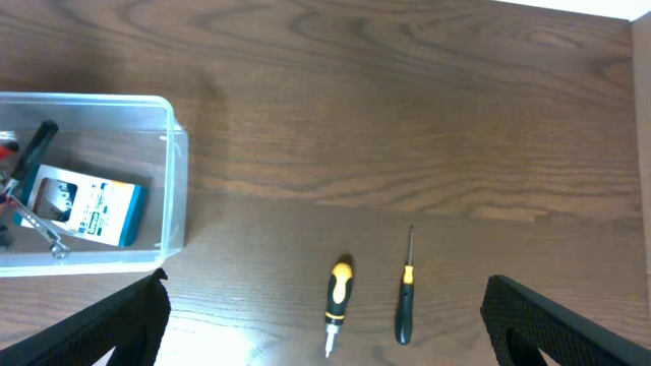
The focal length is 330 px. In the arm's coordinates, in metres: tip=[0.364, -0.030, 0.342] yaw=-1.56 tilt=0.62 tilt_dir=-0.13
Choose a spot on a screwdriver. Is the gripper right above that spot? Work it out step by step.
Screwdriver: pixel (405, 303)
Spot straight below the gripper: (297, 254)
Gap right in the image ≈ 0.141 m
Gap up in the image ≈ -0.063 m
Image right, in the arm's axes = (cos(yaw), sin(yaw)) = (cos(-1.56), sin(-1.56)) = (0.011, -1.000)
Image up, in the arm's axes = (-sin(yaw), cos(yaw)) = (1.000, 0.011)
Move = gap right × image right + gap up × image up = 0.141 × (0.011, -1.000) + (-0.063) × (1.000, 0.011) = (-0.061, -0.142) m
Target = tip + move = (0.364, -0.030) + (-0.061, -0.142) = (0.303, -0.172) m
Length of the move = √((-0.061)² + (-0.142)²) = 0.155 m
Lined up (within 0.02 m)? 0.155 ≥ 0.02, so no
